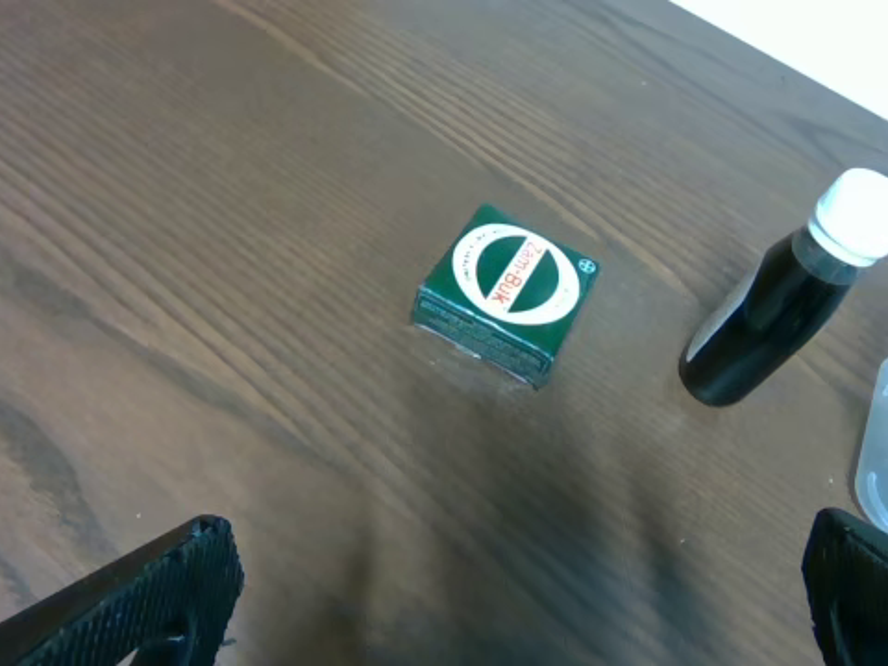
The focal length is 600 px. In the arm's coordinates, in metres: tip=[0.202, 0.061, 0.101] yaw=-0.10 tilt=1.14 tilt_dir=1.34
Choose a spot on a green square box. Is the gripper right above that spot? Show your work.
Green square box: at (504, 293)
Spot straight below the gripper: below the picture
Gap right in the picture ≈ 0.024 m
Gap up in the picture ≈ 0.135 m
Picture right, in the arm's axes = (cos(yaw), sin(yaw)) = (cos(-0.10), sin(-0.10)) = (0.995, -0.100)
Picture up, in the arm's axes = (-sin(yaw), cos(yaw)) = (0.100, 0.995)
Move = gap right × picture right + gap up × picture up = 0.024 × (0.995, -0.100) + 0.135 × (0.100, 0.995) = (0.037, 0.132) m
New position = tip + move = (0.202, 0.061) + (0.037, 0.132) = (0.239, 0.193) m
Distance to move = √(0.037² + 0.132²) = 0.137 m
Lined up (within 0.02 m)? 0.137 ≥ 0.02, so no
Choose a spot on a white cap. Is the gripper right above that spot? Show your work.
White cap: at (866, 215)
Spot straight below the gripper: below the picture
Gap right in the picture ≈ 0.128 m
Gap up in the picture ≈ 0.125 m
Picture right, in the arm's axes = (cos(yaw), sin(yaw)) = (cos(-0.10), sin(-0.10)) = (0.995, -0.100)
Picture up, in the arm's axes = (-sin(yaw), cos(yaw)) = (0.100, 0.995)
Move = gap right × picture right + gap up × picture up = 0.128 × (0.995, -0.100) + 0.125 × (0.100, 0.995) = (0.140, 0.112) m
New position = tip + move = (0.202, 0.061) + (0.140, 0.112) = (0.342, 0.173) m
Distance to move = √(0.140² + 0.112²) = 0.179 m
Lined up (within 0.02 m)? 0.179 ≥ 0.02, so no
